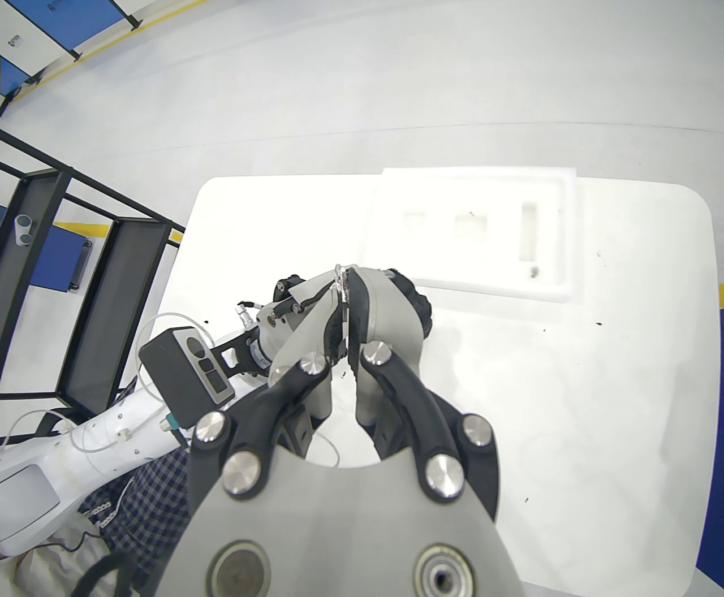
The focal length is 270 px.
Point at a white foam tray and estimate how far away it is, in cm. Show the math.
Pixel: (554, 236)
Opposite edges: (368, 229), (573, 234)
Apparent size = sqrt((573 - 368)^2 + (234 - 229)^2) = 205 px
Physical size: about 31.9 cm
Depth = focal length * physical size / apparent size = 270 * 31.9 / 205 = 42.0 cm
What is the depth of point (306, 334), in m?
0.102
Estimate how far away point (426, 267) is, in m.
0.433
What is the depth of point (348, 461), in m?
0.427
